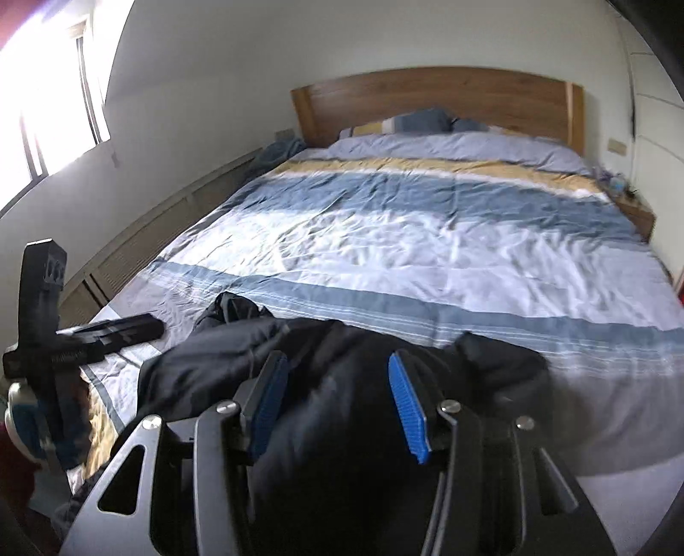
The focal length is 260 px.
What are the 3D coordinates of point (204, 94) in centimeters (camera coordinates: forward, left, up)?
(121.4, 89.9, 130.9)

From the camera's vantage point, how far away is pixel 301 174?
45.56 inches

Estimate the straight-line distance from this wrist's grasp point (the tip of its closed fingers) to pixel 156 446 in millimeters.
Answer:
95

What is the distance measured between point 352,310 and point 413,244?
223mm

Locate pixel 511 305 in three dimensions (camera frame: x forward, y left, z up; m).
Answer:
(0.365, -0.290, -0.027)

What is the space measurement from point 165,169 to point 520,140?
194.7cm

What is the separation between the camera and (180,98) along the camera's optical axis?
107.3 centimetres

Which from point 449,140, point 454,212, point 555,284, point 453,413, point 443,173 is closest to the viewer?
point 453,413

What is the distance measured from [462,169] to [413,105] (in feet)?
2.176

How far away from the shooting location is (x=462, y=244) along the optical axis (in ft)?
1.705

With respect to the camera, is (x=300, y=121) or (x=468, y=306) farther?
(x=300, y=121)

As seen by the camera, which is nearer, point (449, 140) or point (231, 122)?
point (449, 140)

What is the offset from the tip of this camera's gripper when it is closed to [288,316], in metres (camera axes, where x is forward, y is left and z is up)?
(0.331, 0.090, -0.013)

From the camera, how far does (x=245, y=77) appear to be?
1431 mm

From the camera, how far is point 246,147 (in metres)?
1.706

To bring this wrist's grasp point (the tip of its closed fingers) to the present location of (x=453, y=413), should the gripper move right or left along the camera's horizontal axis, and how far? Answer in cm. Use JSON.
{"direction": "right", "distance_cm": 3.6}

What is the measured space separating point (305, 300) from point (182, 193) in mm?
1397

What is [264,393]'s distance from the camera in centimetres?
8.7

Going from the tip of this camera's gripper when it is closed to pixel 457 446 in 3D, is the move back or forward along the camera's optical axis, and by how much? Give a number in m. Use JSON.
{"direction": "back", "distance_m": 0.074}

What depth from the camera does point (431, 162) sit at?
3.336ft

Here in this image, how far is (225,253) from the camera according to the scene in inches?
27.55

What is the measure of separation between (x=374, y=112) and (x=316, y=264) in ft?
4.328

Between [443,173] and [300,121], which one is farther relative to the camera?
[300,121]

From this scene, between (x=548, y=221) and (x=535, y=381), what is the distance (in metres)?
0.571

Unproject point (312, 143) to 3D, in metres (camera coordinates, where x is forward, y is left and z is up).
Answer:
(1.624, 0.176, 1.022)

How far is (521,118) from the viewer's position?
3.163 ft

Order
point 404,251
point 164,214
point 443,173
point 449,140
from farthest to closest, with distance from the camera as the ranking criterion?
point 164,214, point 449,140, point 443,173, point 404,251
